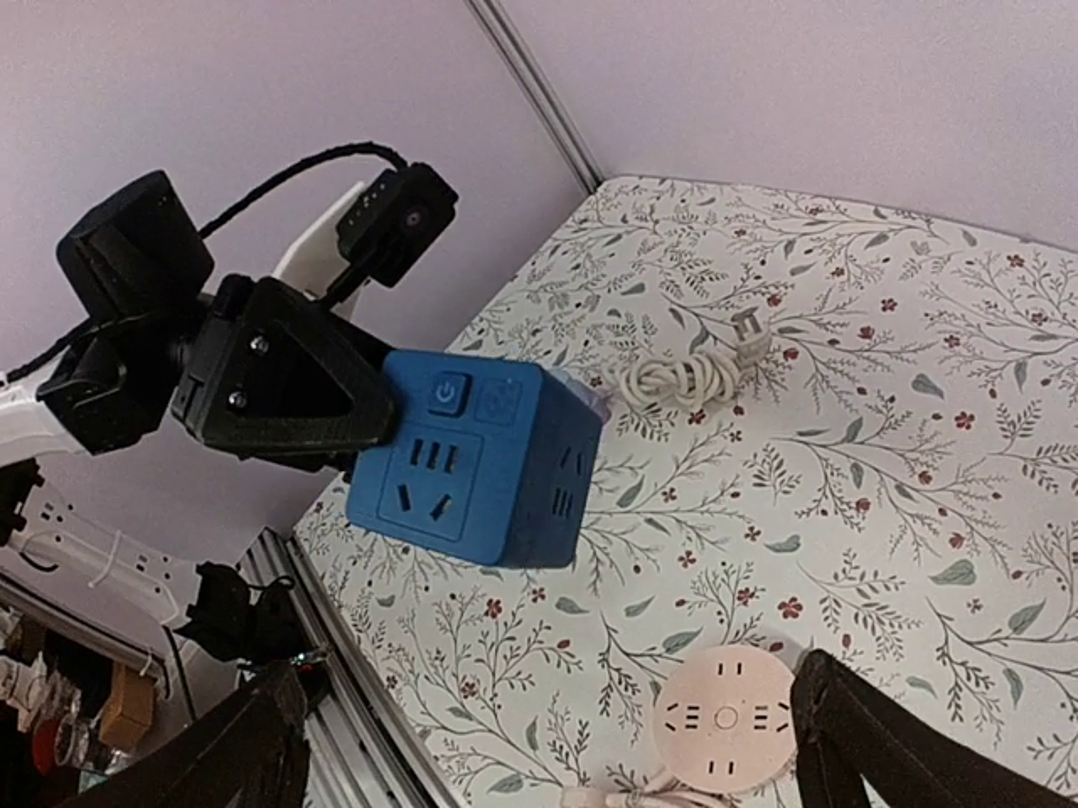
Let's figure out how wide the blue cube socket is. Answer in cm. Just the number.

6.7

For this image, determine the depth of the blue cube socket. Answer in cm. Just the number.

16.2

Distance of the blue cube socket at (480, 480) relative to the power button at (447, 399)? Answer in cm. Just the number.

2.7

